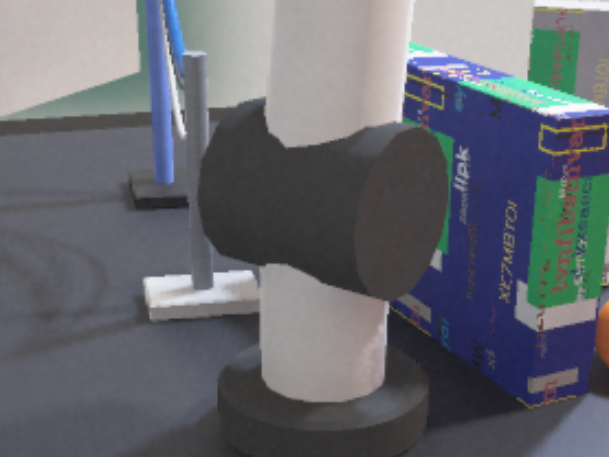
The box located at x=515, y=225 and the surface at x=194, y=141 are 10 inches apart.
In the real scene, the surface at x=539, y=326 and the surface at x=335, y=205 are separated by 8 inches, point to point.
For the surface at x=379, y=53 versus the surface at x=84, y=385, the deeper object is the surface at x=84, y=385.
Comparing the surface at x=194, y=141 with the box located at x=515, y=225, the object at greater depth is the surface at x=194, y=141.
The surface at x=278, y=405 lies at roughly 26 inches from the camera.
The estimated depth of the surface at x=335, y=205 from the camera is 24 inches.
